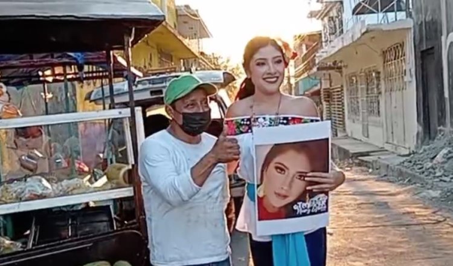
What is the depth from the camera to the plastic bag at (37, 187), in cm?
368.4
